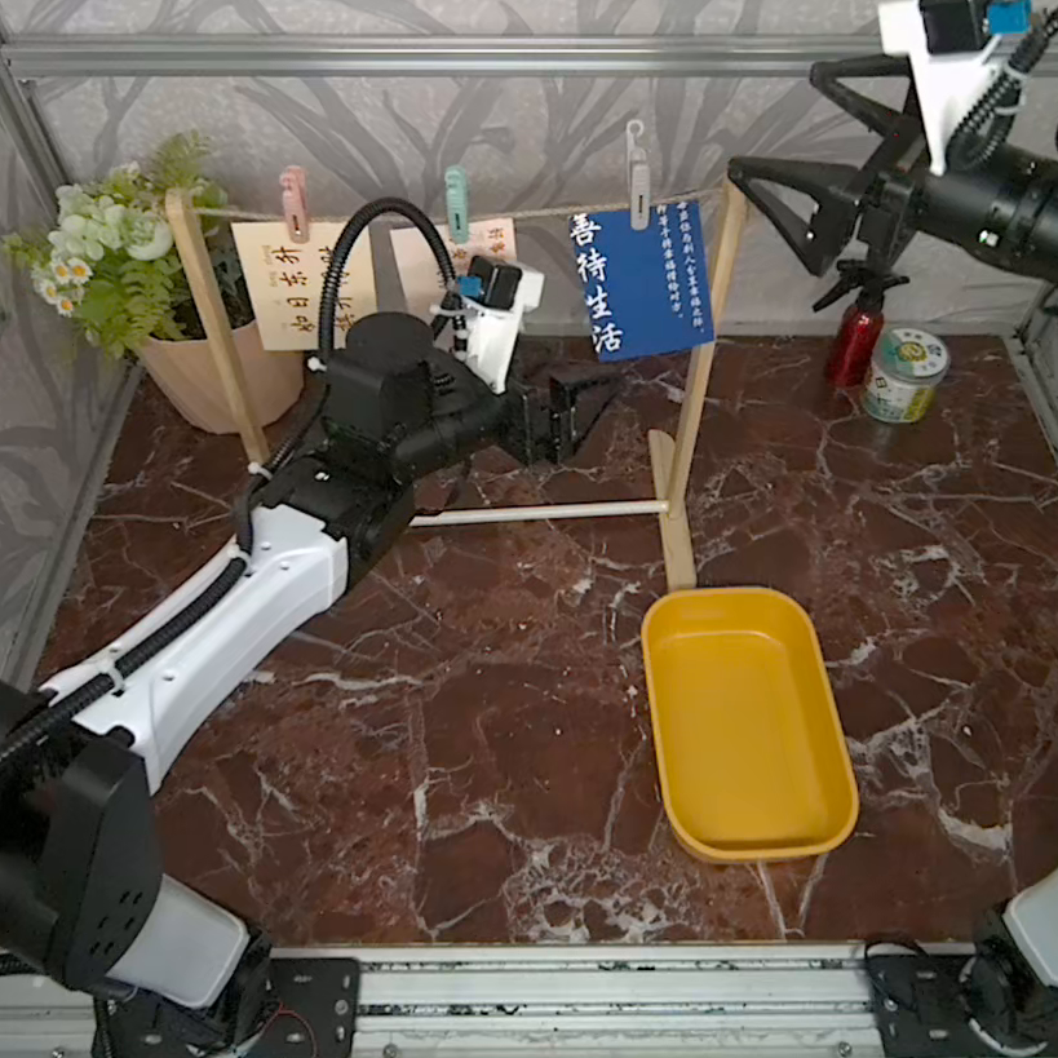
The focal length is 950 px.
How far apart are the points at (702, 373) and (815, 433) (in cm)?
34.3
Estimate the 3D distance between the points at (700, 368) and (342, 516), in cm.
37.9
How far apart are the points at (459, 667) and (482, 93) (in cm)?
59.9
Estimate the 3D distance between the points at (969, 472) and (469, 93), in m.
0.707
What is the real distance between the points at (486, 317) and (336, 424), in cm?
12.9
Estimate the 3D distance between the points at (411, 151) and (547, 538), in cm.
45.9
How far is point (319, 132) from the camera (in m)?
1.050
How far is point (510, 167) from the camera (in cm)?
108.2
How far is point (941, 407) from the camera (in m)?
1.152
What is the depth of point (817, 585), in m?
0.999
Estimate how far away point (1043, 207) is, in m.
0.478
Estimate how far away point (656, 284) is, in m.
0.758
